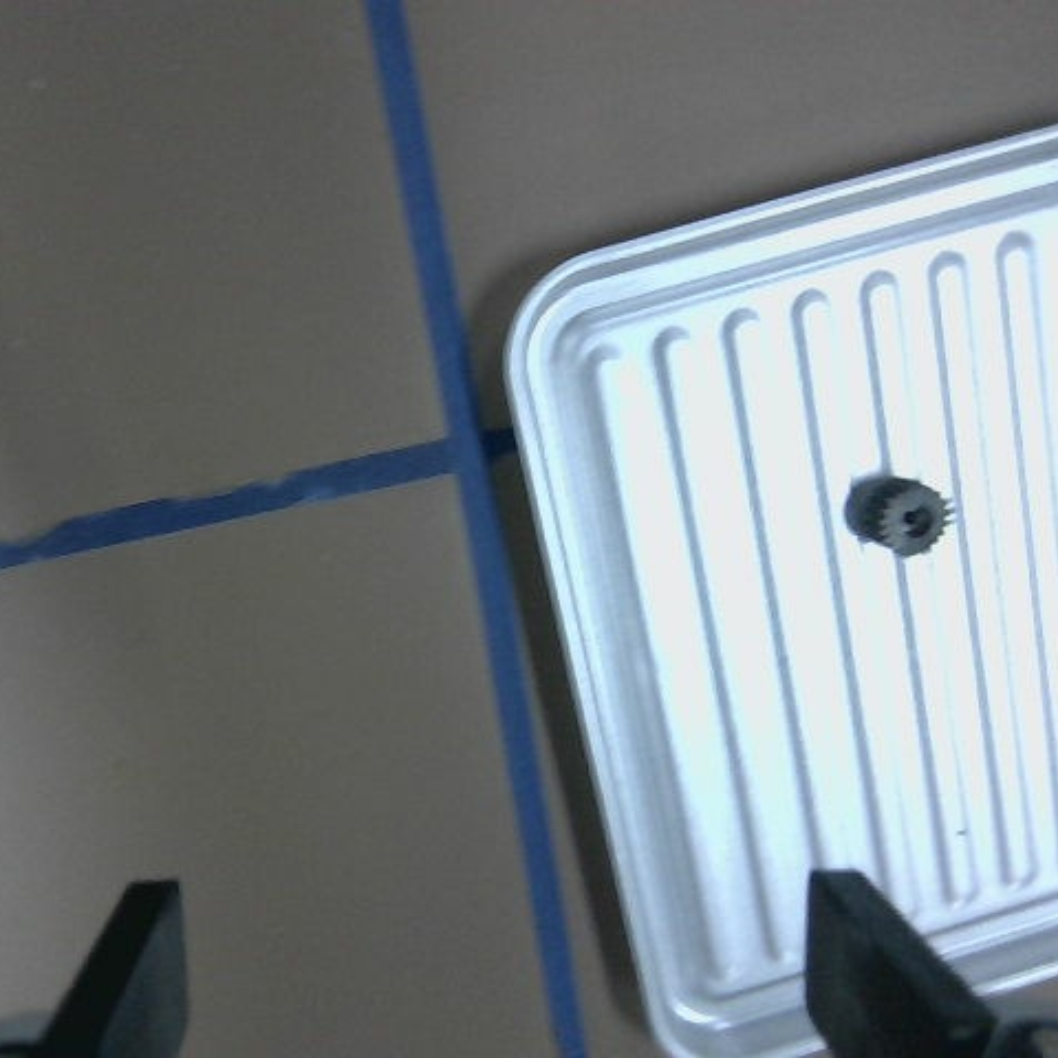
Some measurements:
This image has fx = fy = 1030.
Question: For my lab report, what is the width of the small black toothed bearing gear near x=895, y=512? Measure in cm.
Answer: 2.0 centimetres

